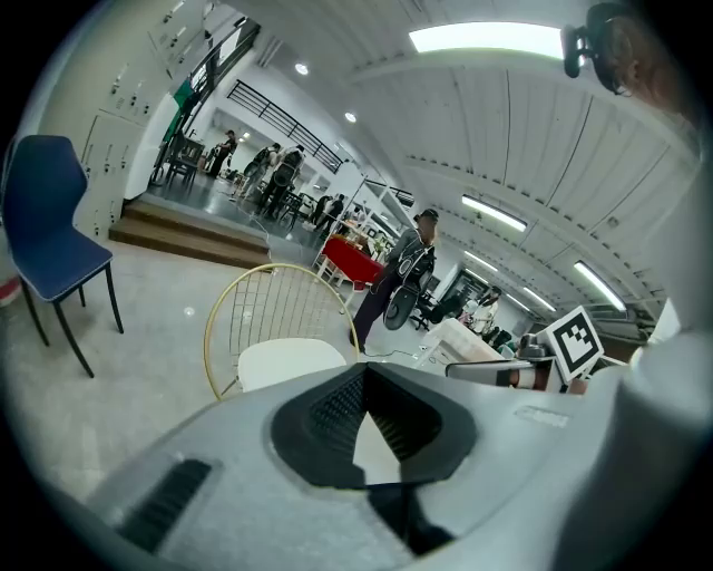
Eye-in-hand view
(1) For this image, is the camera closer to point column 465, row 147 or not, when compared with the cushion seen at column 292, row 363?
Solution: no
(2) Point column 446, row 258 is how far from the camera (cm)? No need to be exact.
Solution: Approximately 519 cm.
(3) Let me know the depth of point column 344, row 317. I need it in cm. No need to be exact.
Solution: It's 210 cm away.
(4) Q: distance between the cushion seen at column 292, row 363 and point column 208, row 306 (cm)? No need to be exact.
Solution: Straight line: 98 cm.
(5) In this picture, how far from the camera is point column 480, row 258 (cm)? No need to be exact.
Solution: About 463 cm.
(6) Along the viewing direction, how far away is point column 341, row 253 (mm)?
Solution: It's 2198 mm away.
